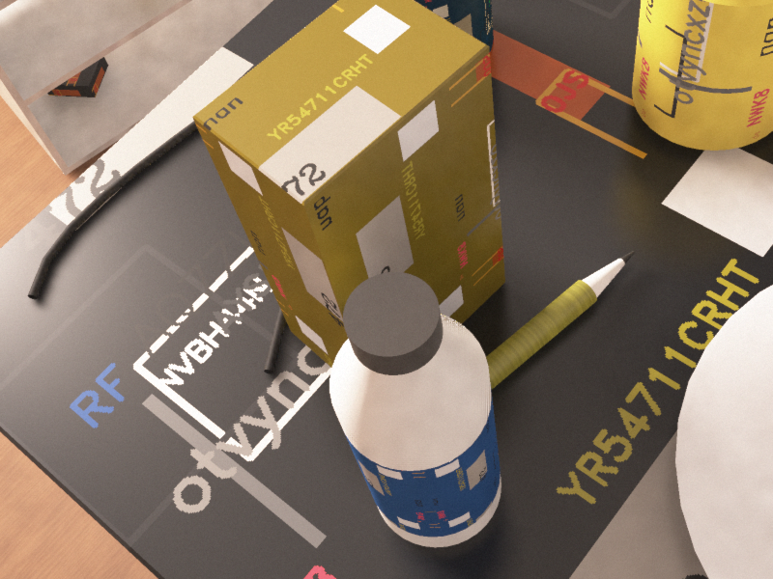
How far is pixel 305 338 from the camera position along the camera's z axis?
0.474 m

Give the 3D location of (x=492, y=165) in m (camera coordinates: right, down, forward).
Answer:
(0.043, -0.050, 0.406)

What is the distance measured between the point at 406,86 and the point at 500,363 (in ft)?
0.509

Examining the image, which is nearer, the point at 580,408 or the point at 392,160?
the point at 392,160

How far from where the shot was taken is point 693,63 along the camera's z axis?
459mm

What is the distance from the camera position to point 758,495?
41.0 centimetres

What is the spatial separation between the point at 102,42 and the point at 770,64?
1.269 m

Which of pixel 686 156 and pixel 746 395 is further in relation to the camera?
pixel 686 156

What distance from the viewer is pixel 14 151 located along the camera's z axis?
1680 mm

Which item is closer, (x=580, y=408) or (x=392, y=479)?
(x=392, y=479)

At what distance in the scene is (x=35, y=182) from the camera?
1639 mm

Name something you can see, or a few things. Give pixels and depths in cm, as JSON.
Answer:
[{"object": "box", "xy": [364, 163], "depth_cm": 33.8}]

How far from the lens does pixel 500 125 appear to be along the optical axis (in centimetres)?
53.8

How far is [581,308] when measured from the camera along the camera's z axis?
0.465 m

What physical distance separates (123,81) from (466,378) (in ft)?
4.958

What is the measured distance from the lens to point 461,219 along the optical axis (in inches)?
16.30

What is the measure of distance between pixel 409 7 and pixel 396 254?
0.093 m

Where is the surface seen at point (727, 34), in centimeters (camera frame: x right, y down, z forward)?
(14.8, -11.1, 43.7)
